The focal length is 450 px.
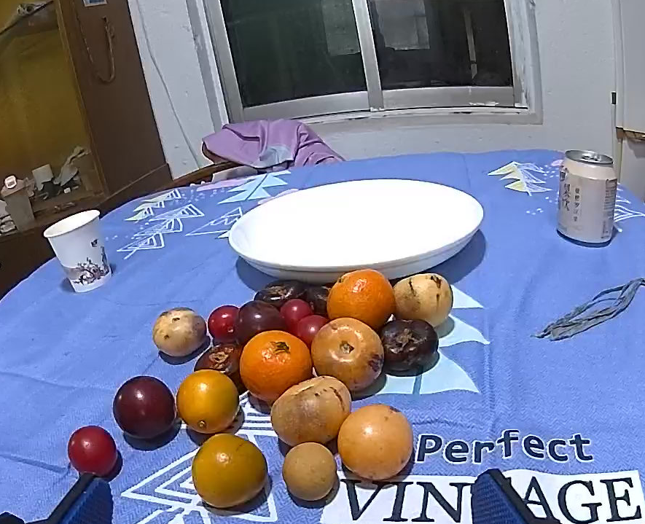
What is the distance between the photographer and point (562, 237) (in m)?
0.439

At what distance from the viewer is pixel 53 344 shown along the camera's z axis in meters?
0.379

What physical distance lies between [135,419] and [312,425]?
11.0cm

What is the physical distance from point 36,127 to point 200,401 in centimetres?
149.3

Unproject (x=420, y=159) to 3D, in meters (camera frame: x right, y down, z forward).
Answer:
(0.168, -0.180, 0.748)

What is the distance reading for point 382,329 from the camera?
0.294 meters

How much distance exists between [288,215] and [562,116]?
1.302 meters

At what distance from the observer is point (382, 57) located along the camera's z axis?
59.73 inches

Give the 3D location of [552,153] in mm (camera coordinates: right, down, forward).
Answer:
(403, -208, 707)

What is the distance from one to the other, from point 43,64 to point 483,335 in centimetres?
148.6

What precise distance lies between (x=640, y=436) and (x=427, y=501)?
0.439 ft

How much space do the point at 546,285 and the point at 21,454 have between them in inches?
17.18

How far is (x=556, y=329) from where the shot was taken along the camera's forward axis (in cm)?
29.3

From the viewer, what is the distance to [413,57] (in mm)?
1501

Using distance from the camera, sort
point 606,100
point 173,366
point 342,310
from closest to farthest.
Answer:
point 342,310 → point 173,366 → point 606,100

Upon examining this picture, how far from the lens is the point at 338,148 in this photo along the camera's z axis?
159.3 centimetres

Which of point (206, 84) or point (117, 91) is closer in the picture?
point (117, 91)

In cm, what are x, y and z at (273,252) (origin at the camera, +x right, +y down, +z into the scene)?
(-5.0, -1.0, 46.8)

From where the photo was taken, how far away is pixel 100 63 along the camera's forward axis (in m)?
1.243

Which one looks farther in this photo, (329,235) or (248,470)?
(329,235)

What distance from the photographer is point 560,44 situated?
125.7 cm

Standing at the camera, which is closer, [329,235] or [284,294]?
[284,294]

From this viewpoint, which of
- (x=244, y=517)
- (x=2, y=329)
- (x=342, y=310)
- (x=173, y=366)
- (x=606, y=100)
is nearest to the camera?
(x=244, y=517)
